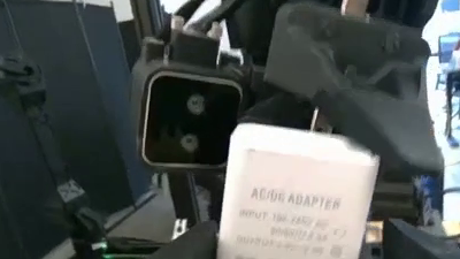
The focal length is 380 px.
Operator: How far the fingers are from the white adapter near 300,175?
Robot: 0.9 inches
